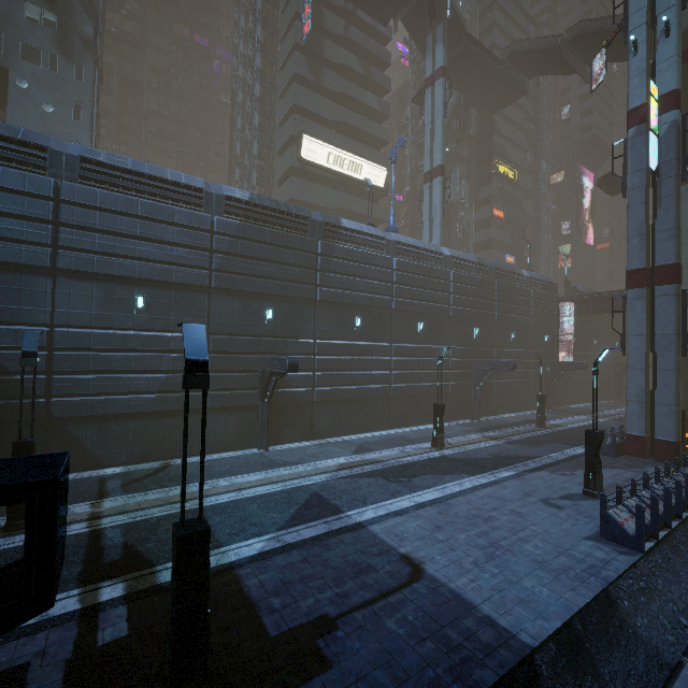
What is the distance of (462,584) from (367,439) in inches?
518

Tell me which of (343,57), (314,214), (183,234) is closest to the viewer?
(183,234)

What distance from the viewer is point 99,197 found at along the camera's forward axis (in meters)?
14.6

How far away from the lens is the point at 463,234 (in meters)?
45.7

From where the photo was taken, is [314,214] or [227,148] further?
[227,148]

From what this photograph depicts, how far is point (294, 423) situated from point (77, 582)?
12.5 meters

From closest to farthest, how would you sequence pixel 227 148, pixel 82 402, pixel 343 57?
pixel 82 402
pixel 343 57
pixel 227 148

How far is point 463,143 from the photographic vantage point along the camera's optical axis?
45812 millimetres

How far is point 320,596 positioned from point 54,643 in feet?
15.7

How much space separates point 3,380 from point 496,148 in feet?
182

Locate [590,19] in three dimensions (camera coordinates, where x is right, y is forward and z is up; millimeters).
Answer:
(22883, 31906, 30062)

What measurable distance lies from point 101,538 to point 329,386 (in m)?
13.3

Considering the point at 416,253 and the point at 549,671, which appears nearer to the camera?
the point at 549,671

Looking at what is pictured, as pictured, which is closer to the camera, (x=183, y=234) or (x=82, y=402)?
(x=82, y=402)

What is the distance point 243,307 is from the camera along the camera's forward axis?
18.2 m

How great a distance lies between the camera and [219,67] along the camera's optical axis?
5566 centimetres

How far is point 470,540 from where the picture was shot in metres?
9.77

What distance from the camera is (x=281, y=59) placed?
3538 centimetres

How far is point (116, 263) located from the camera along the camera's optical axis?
1494cm

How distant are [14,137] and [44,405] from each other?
35.0 ft

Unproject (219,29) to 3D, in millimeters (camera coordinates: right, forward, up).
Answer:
(-20100, 55688, 50902)

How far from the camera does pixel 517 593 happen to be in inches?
299

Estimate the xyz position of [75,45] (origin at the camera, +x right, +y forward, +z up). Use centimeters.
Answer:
(-1993, 2556, 2217)
